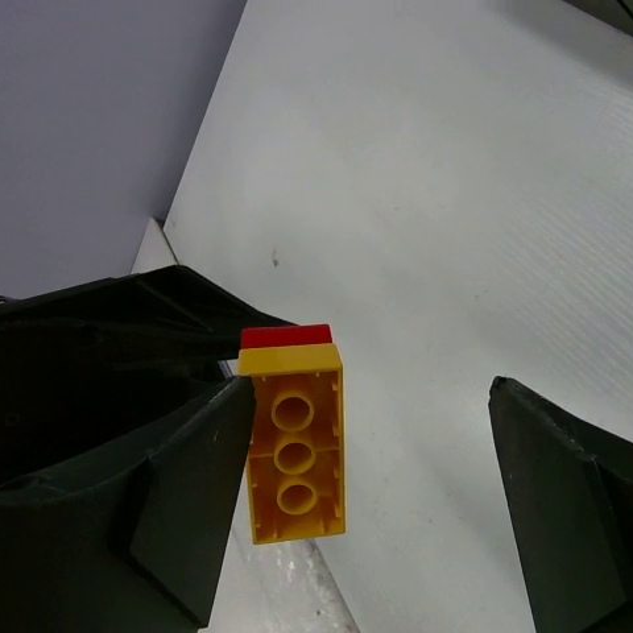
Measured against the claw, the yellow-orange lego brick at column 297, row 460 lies left.
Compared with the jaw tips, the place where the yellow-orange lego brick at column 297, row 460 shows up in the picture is lower.
